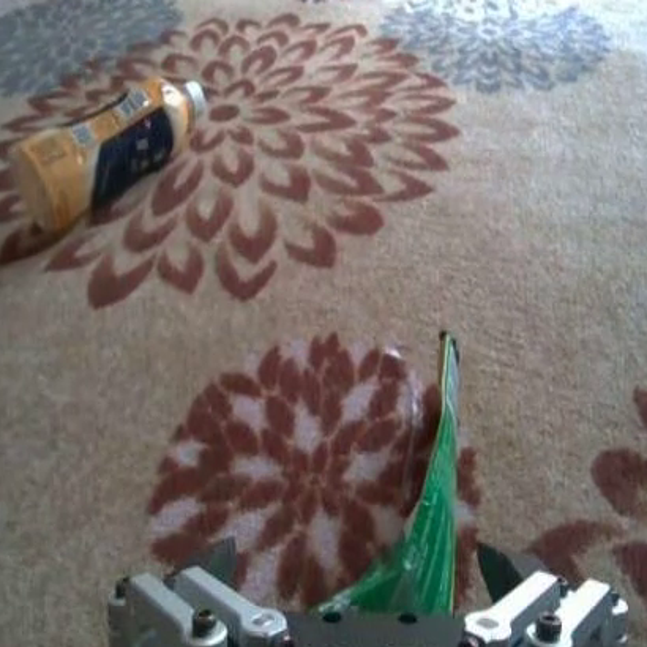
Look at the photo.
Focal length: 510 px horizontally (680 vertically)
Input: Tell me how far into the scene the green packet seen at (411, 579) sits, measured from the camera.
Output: 0.229 m
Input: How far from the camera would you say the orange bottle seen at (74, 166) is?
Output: 0.484 m
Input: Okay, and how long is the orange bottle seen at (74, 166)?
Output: 0.214 m
